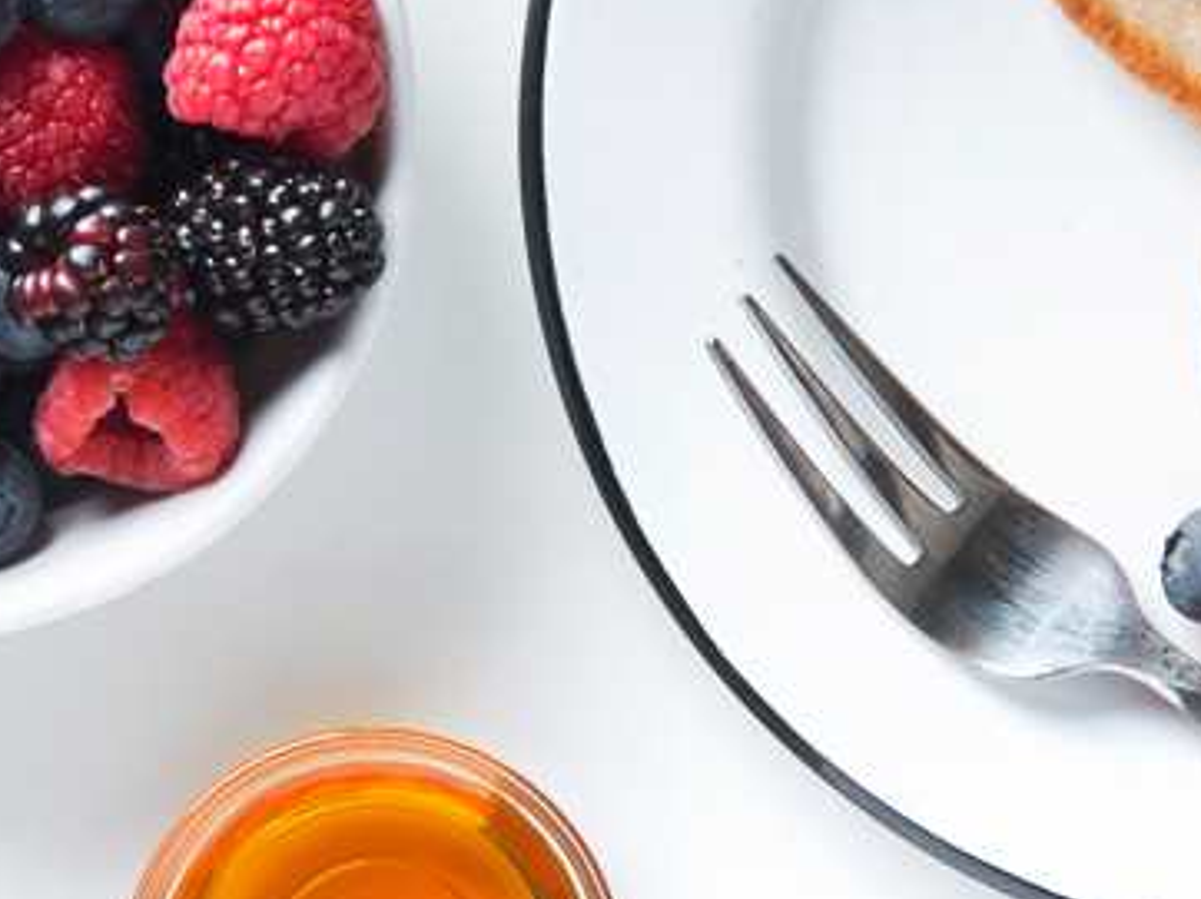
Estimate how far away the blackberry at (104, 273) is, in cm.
66.2
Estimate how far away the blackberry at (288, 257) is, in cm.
67.2
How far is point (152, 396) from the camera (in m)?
0.676
